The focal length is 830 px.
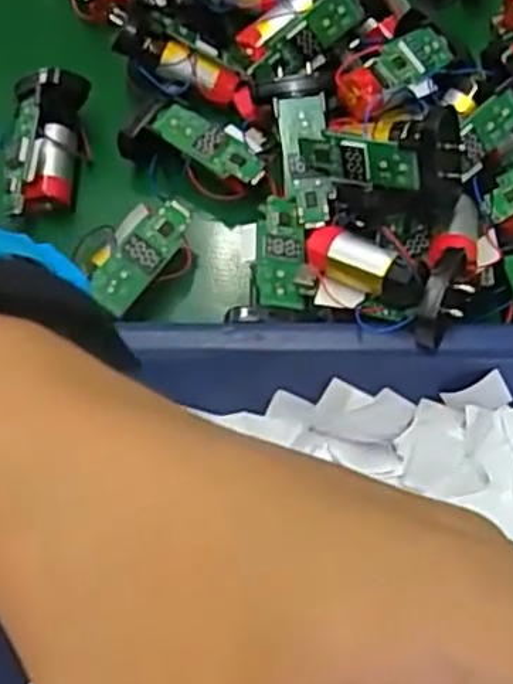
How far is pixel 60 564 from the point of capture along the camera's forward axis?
0.419 feet

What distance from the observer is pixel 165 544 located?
0.12 meters

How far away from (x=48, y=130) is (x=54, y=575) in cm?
20.7

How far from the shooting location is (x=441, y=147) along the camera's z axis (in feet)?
0.80

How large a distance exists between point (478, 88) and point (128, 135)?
12.2 cm

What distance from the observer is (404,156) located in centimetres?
24.6

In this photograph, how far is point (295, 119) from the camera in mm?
277

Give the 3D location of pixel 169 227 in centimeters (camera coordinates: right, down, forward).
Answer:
(-2.8, -3.9, 28.2)

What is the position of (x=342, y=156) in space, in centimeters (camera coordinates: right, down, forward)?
(2.7, -5.8, 25.8)

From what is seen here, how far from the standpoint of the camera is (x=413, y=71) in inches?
10.31

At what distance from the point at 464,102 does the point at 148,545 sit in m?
0.19

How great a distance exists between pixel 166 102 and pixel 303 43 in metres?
0.05

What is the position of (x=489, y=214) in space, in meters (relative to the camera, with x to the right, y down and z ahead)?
(0.077, -0.042, 0.268)

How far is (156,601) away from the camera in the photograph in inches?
4.76

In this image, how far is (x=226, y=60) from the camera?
1.001 ft

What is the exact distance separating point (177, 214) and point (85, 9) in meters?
0.10

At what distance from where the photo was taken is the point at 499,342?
0.25 metres
